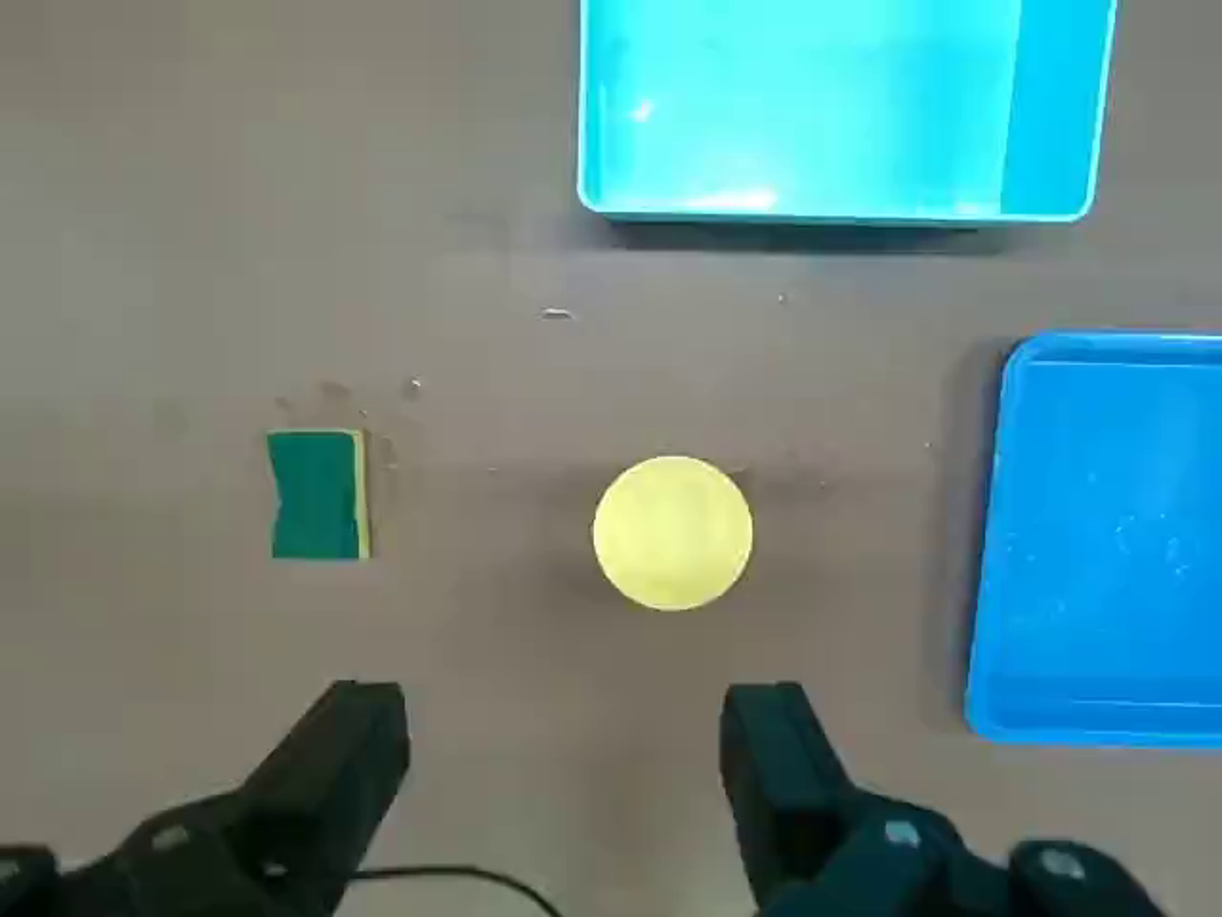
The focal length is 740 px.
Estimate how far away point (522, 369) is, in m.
0.580
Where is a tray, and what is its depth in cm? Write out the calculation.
Pixel: (1096, 650)
Endpoints: (1094, 333), (1094, 744)
Apparent size = 744 - 333 = 411 px
Real size ~ 33.1 cm
Depth = focal length * real size / apparent size = 740 * 33.1 / 411 = 59.6 cm
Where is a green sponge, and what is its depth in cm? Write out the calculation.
Pixel: (316, 463)
Endpoints: (315, 430), (322, 558)
Apparent size = sqrt((322 - 315)**2 + (558 - 430)**2) = 128 px
Real size ~ 10.6 cm
Depth = focal length * real size / apparent size = 740 * 10.6 / 128 = 61.3 cm
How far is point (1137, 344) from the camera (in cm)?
54.3
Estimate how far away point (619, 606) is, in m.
0.614
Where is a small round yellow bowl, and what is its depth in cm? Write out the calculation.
Pixel: (673, 520)
Endpoints: (592, 533), (751, 533)
Apparent size = 751 - 592 = 159 px
Real size ~ 11.9 cm
Depth = focal length * real size / apparent size = 740 * 11.9 / 159 = 55.4 cm
